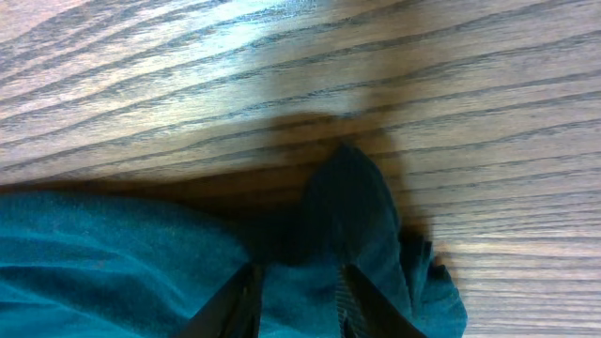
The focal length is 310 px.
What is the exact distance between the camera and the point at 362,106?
0.347ft

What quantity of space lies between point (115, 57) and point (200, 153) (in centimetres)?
4.5

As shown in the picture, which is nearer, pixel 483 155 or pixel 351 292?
pixel 351 292

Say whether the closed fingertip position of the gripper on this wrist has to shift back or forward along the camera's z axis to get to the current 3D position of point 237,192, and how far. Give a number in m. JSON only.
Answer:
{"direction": "forward", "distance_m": 0.039}

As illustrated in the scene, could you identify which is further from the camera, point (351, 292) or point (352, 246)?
point (352, 246)

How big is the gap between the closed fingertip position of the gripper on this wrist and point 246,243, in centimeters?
3.5

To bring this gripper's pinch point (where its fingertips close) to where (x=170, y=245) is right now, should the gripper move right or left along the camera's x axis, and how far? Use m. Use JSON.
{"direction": "left", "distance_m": 0.053}

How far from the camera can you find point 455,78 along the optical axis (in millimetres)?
97

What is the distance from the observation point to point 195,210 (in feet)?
0.434

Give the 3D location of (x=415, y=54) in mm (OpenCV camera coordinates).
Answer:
(37, -35, 94)

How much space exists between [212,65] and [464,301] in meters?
0.164

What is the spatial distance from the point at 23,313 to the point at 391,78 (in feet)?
0.844

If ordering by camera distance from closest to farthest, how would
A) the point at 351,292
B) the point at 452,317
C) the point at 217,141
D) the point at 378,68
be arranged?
the point at 351,292, the point at 378,68, the point at 217,141, the point at 452,317

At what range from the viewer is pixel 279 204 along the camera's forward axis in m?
0.135

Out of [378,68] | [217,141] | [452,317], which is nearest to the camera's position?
[378,68]

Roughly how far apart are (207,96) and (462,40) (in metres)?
0.085

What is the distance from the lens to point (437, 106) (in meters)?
0.102

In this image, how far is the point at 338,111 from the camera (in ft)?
0.353

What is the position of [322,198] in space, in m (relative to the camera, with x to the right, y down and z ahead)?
(0.009, 0.012, 0.116)

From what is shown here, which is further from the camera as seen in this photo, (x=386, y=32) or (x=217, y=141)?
(x=217, y=141)

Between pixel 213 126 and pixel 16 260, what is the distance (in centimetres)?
12.5

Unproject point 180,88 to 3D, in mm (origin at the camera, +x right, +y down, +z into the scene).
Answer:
(-42, -29, 110)

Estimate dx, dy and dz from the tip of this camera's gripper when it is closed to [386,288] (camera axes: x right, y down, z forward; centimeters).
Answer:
(3.3, 1.0, 1.7)

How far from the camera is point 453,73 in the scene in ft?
0.315

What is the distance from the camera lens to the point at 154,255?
0.130 m

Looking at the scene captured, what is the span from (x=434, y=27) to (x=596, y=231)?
110 mm

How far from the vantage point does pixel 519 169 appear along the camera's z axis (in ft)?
0.365
